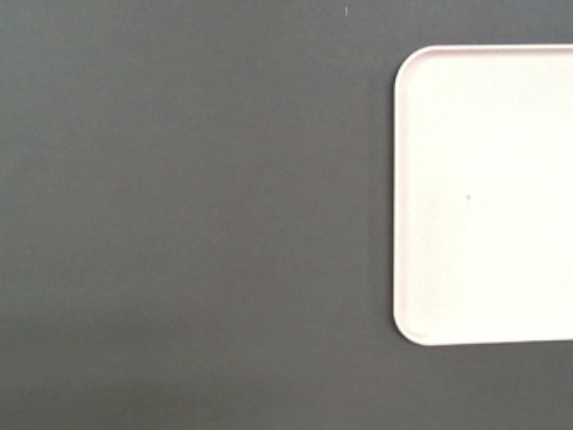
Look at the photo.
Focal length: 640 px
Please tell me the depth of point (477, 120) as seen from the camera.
roughly 525 millimetres
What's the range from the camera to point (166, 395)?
roughly 563 millimetres
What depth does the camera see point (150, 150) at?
roughly 527 millimetres
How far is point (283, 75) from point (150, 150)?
roughly 122 millimetres
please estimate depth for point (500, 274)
roughly 547 millimetres
